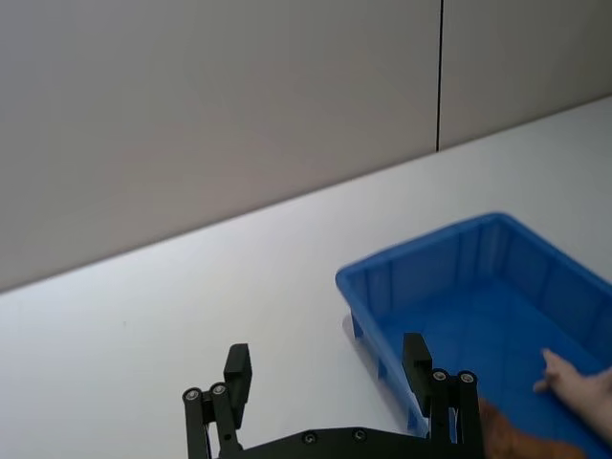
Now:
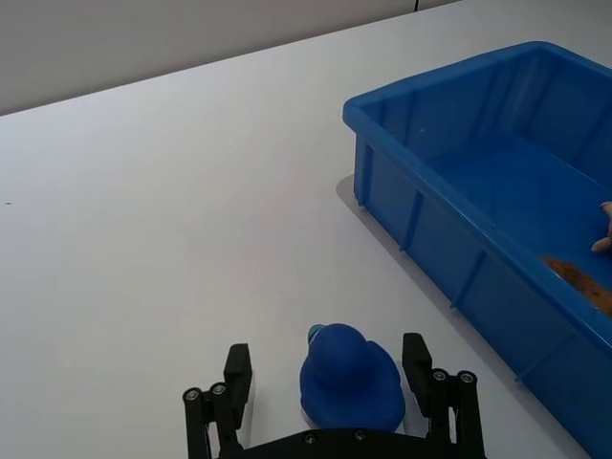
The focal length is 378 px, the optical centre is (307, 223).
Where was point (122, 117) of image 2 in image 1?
[202, 254]
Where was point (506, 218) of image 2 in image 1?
[468, 356]
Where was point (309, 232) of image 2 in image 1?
[317, 358]
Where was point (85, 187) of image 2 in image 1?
[172, 312]
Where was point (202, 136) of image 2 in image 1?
[253, 272]
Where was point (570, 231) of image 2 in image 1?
[520, 371]
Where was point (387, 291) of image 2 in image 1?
[365, 411]
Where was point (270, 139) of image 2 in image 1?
[301, 275]
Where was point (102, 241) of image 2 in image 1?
[179, 355]
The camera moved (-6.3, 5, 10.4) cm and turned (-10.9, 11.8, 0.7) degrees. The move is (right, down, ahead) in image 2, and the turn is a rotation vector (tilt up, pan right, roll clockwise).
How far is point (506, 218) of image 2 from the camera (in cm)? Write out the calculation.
Match in image 1: (468, 356)
Lens distortion: small
Without the rotation = (468, 356) rotated by (10.9, -11.8, -0.7) degrees = (378, 272)
Parallax in x = 378 − 506 = -128 px
Pixels from centre = 378 − 307 = 71 px
Depth = (focal length × move right − pixels from centre × move ahead) / parallax = (378 × (-6.3) − 71 × 10.4) / (-128) = (-2381.4 − 738.4) / (-128) = -3119.8 / (-128) = 24.4 cm
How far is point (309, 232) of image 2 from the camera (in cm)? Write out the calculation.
Match in image 1: (317, 358)
Lens distortion: small
Without the rotation = (317, 358) rotated by (10.9, -11.8, -0.7) degrees = (241, 283)
Parallax in x = 241 − 309 = -68 px
Pixels from centre = 241 − 307 = -66 px
Depth = (focal length × move right − pixels from centre × move ahead) / parallax = (378 × (-6.3) − (-66) × 10.4) / (-68) = (-2381.4 − (-686.4)) / (-68) = -1695 / (-68) = 24.9 cm
